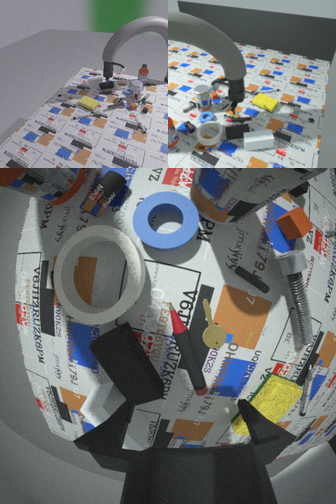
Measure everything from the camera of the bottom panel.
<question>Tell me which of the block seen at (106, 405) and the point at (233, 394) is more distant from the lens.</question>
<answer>the point at (233, 394)</answer>
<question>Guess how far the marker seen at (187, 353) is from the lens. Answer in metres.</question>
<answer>0.163 m</answer>
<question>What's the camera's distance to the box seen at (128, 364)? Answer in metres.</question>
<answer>0.159 m</answer>
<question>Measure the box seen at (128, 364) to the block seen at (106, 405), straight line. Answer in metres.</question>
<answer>0.059 m</answer>
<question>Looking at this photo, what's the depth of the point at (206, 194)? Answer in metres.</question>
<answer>0.083 m</answer>
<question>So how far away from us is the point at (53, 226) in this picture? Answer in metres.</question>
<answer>0.127 m</answer>
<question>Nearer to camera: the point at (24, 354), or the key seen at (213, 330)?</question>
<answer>the key seen at (213, 330)</answer>
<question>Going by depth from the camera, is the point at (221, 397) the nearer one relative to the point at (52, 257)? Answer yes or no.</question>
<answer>no</answer>
